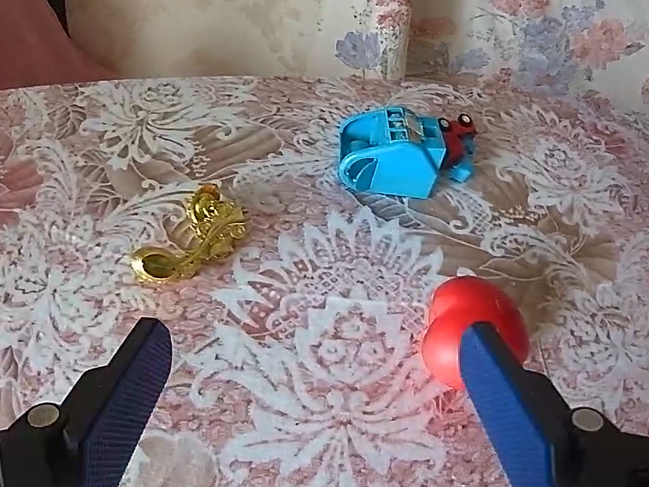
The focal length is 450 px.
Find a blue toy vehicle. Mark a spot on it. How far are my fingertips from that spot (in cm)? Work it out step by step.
Where the fingertips would meet: pixel (312, 322), depth: about 13.1 cm
Blue toy vehicle: pixel (392, 148), depth: about 32.2 cm
Forward = object depth - fingertip depth = 32.2 - 13.1 = 19.1 cm
Right of the fingertips: about 5.7 cm
Down from the fingertips: about -7.5 cm
Total distance = sqrt(forward^2 + right^2 + down^2) = sqrt(19.1^2 + 5.7^2 + (-7.5)^2) = 21.3 cm
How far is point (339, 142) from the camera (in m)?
0.395
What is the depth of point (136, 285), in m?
0.268
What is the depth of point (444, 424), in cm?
22.8
